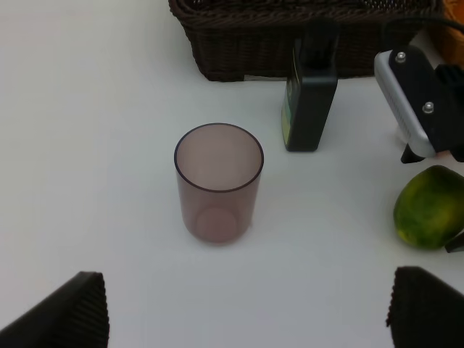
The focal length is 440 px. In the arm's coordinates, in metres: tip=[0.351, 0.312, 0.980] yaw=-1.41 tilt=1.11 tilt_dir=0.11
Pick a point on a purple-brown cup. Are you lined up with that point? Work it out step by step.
Purple-brown cup: pixel (218, 182)
Going straight down, the gripper lands: below the picture
Offset right in the picture ~ 0.000 m
Offset up in the picture ~ 0.208 m
Picture right, in the arm's axes = (cos(yaw), sin(yaw)) = (cos(-1.41), sin(-1.41)) = (0.160, -0.987)
Picture up, in the arm's axes = (-sin(yaw), cos(yaw)) = (0.987, 0.160)
Move = offset right * picture right + offset up * picture up = 0.000 * (0.160, -0.987) + 0.208 * (0.987, 0.160) = (0.205, 0.033) m
New position = tip + move = (0.351, 0.312) + (0.205, 0.033) = (0.556, 0.345) m
Length of the move = sqrt(0.205**2 + 0.033**2) = 0.208 m
Lined up (within 0.02 m)? 0.208 >= 0.02, so no
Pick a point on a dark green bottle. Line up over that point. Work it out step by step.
Dark green bottle: pixel (311, 101)
Going straight down, the gripper lands: below the picture
Offset right in the picture ~ 0.091 m
Offset up in the picture ~ 0.285 m
Picture right, in the arm's axes = (cos(yaw), sin(yaw)) = (cos(-1.41), sin(-1.41)) = (0.160, -0.987)
Picture up, in the arm's axes = (-sin(yaw), cos(yaw)) = (0.987, 0.160)
Move = offset right * picture right + offset up * picture up = 0.091 * (0.160, -0.987) + 0.285 * (0.987, 0.160) = (0.296, -0.044) m
New position = tip + move = (0.351, 0.312) + (0.296, -0.044) = (0.647, 0.268) m
Length of the move = sqrt(0.296**2 + (-0.044)**2) = 0.299 m
Lined up before the move (within 0.02 m)? 0.299 >= 0.02, so no
